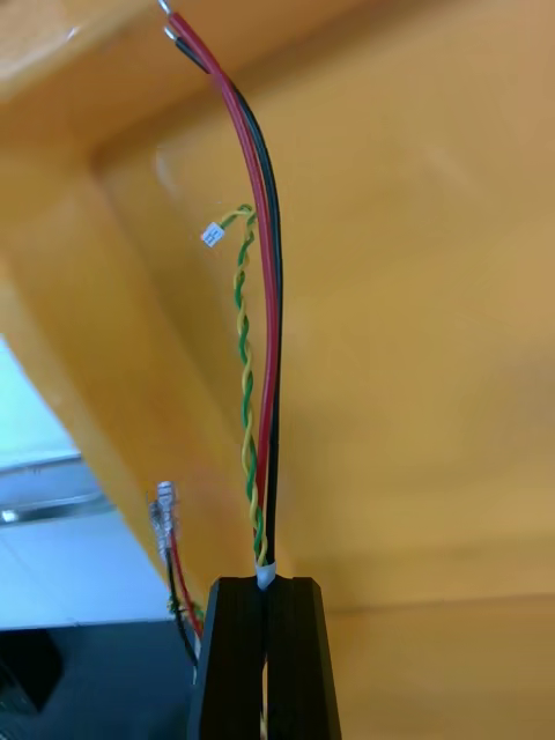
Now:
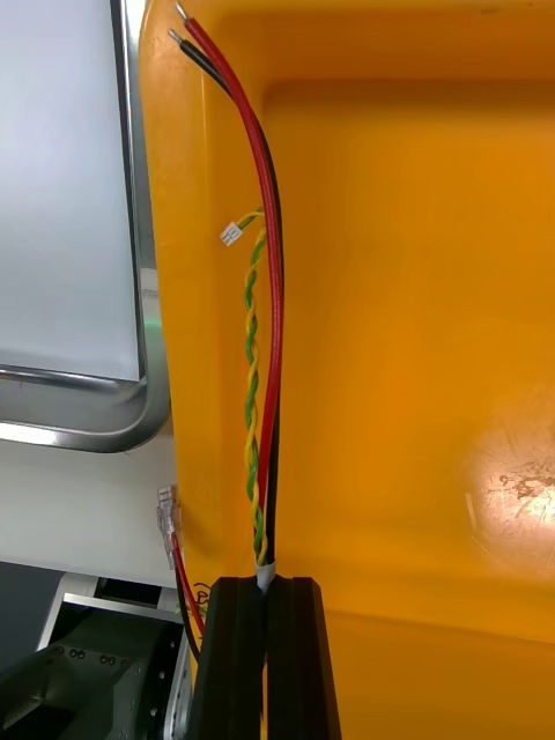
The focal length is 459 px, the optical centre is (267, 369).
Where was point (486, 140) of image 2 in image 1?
[292, 111]
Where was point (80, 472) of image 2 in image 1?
[118, 530]
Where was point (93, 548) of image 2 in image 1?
[159, 594]
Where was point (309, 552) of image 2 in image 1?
[336, 552]
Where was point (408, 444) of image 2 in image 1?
[375, 421]
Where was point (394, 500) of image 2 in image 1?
[390, 479]
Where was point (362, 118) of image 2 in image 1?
[178, 145]
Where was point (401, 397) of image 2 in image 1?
[343, 378]
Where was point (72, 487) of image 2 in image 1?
[118, 545]
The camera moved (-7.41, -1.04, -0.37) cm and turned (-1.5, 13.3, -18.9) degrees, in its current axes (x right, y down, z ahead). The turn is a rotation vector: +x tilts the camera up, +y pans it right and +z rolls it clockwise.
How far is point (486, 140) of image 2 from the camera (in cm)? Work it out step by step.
In image 1: (292, 111)
Lens distortion: small
Without the rotation = (292, 111) rotated by (1.5, -13.3, 18.9) degrees = (272, 102)
Shift in x = 272 - 486 = -214 px
Pixels from centre = 272 - 267 = 5 px
Depth = (focal length * move right - pixels from centre * move ahead) / shift = (459 * (-7.41) - 5 * (-0.37)) / (-214) = (-3401.19 - (-1.85)) / (-214) = -3399.34 / (-214) = 15.9 cm
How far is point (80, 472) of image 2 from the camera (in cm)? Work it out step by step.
In image 1: (118, 530)
Lens distortion: small
Without the rotation = (118, 530) rotated by (1.5, -13.3, 18.9) degrees = (-58, 454)
Shift in x = -58 - 80 = -138 px
Pixels from centre = -58 - 267 = -325 px
Depth = (focal length * move right - pixels from centre * move ahead) / shift = (459 * (-7.41) - (-325) * (-0.37)) / (-138) = (-3401.19 - 120.25) / (-138) = -3521.44 / (-138) = 25.5 cm
